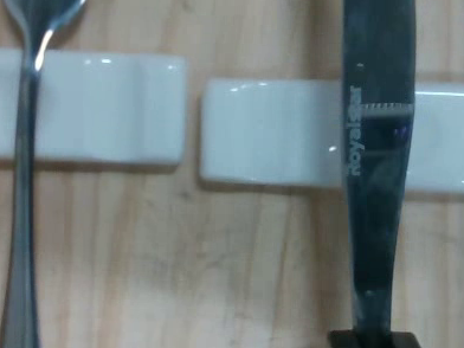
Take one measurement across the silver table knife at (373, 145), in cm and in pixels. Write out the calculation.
Physical span ≈ 1.6 cm
Edges: (343, 145), (410, 145)
Apparent span = 410 − 343 = 67 px
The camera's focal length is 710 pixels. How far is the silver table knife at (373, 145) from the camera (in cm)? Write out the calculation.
Distance from the camera = focal length × physical span ÷ apparent span = 710 × 1.6 ÷ 67 = 17.0 cm
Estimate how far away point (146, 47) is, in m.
0.23
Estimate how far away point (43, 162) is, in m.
0.24
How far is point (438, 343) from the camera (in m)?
0.24
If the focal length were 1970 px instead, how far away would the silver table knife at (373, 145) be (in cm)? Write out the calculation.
Distance from the camera = focal length × physical span ÷ apparent span = 1970 × 1.6 ÷ 67 = 47.0 cm
